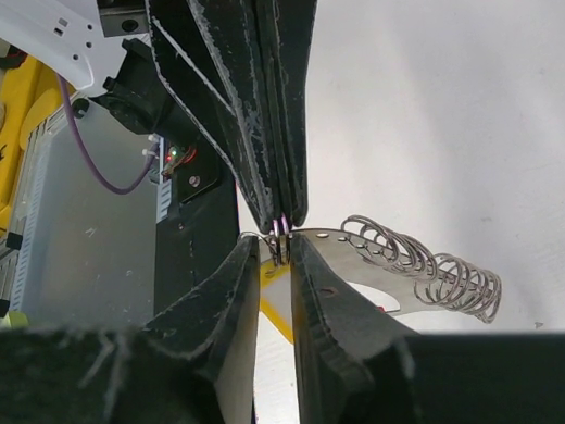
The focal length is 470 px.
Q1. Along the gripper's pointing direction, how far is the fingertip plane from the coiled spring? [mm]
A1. 20

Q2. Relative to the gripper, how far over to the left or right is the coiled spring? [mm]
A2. right: 64

